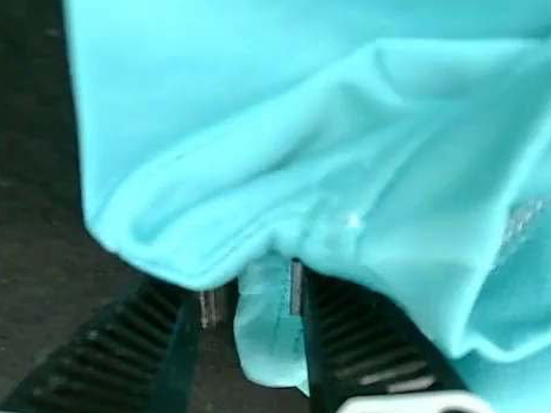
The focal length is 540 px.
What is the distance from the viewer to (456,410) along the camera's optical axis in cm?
8.0

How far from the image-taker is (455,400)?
8.1 cm

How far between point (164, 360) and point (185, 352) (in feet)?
0.05

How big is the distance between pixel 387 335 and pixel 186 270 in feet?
0.14

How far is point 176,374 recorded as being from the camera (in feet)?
0.34

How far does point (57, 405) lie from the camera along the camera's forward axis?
8.1cm

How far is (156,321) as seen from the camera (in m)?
0.10

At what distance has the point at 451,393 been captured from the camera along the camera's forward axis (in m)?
0.08

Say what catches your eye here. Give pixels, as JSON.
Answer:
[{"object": "teal shirt", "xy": [377, 106]}]

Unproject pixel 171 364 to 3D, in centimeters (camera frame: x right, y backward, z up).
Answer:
(-1.9, -10.0, -2.9)

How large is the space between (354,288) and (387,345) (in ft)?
0.06

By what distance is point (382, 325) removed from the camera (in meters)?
0.10

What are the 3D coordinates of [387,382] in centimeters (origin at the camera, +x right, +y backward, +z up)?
(1.8, -8.7, -2.8)

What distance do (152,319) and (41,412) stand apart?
0.090ft

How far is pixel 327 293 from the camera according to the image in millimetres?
111
